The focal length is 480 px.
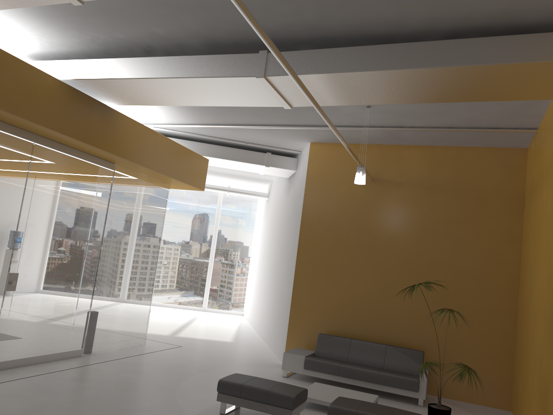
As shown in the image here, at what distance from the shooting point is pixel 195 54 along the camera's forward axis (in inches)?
251

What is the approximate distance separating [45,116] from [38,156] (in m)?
0.81

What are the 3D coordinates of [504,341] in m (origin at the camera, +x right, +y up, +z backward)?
(3.86, -2.27, -8.13)

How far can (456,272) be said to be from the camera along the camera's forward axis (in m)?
8.56

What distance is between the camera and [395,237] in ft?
29.6

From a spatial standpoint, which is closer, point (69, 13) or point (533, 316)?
point (69, 13)

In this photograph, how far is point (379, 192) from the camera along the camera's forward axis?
9.27m

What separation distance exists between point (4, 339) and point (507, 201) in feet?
27.1

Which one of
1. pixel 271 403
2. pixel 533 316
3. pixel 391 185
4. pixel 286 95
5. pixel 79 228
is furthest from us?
pixel 391 185

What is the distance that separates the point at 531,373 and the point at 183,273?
12.7 metres

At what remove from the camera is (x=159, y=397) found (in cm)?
620

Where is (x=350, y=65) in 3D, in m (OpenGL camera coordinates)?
(0.80, 1.55, -5.20)

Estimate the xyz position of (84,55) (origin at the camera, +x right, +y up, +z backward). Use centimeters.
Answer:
(-275, 218, -687)

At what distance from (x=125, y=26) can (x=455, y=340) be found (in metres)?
7.20

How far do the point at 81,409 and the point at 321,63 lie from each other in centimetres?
472

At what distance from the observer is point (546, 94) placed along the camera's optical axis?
5.25 m

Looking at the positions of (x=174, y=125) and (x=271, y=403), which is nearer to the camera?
(x=271, y=403)

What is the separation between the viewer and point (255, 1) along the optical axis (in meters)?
4.91

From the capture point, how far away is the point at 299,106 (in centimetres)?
640

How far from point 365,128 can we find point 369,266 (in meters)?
2.60

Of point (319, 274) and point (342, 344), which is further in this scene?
point (319, 274)

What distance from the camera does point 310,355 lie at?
852cm

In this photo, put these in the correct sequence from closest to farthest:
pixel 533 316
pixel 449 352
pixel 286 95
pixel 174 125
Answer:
1. pixel 286 95
2. pixel 533 316
3. pixel 449 352
4. pixel 174 125
